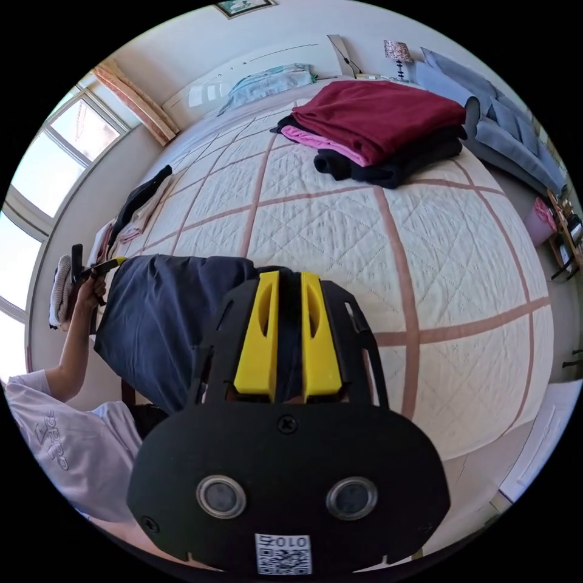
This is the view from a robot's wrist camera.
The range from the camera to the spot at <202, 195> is 0.356 meters.
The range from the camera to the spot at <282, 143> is 0.328 meters.
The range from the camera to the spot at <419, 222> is 0.163 meters.
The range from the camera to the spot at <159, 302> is 0.242 meters.
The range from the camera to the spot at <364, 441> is 0.039 meters.
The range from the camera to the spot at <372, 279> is 0.166 meters.
